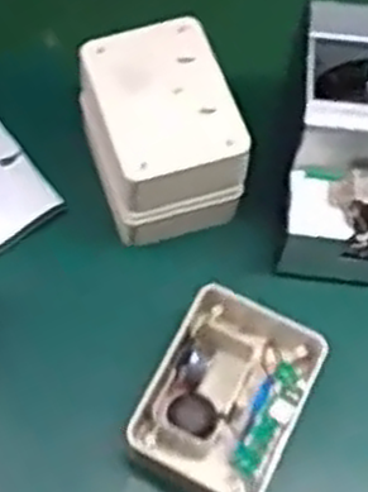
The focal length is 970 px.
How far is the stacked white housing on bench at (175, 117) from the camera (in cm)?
81.9
